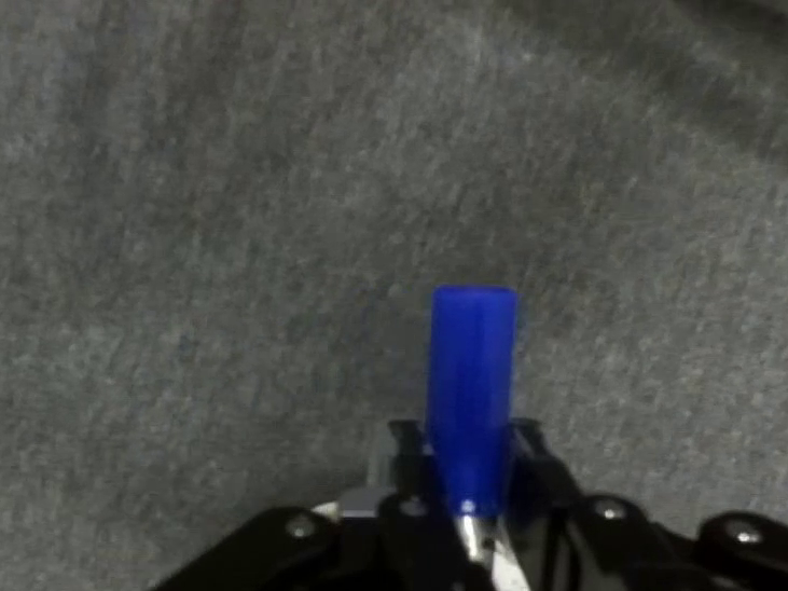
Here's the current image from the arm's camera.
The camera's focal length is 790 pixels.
Prompt: Looking at the picture, what's the actual width of the blue-capped marker at (x=473, y=308)? Report lengths in mm. A rough figure will do.
Response: 17 mm

Prompt: How long does the blue-capped marker at (x=473, y=308) measure from end to end? Report lengths in mm. A rough figure will do.
Response: 47 mm

